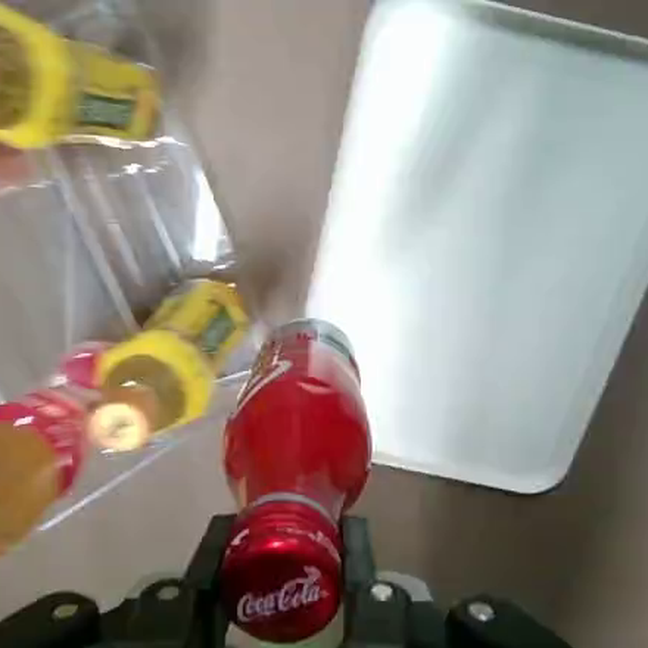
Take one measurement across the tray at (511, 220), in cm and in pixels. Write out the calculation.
Physical size ~ 27.0 cm
Edges: (327, 206), (646, 284)
Size in the image = sqrt((646 - 327)**2 + (284 - 206)**2) = 328 px
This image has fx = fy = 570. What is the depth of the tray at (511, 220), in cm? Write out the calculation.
Distance = focal length * physical size / size in the image = 570 * 27.0 / 328 = 46.9 cm
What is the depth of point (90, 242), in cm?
47.7
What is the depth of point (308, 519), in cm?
13.1
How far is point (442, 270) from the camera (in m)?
0.472
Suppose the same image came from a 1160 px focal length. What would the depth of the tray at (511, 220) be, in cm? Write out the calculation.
Distance = focal length * physical size / size in the image = 1160 * 27.0 / 328 = 95.5 cm
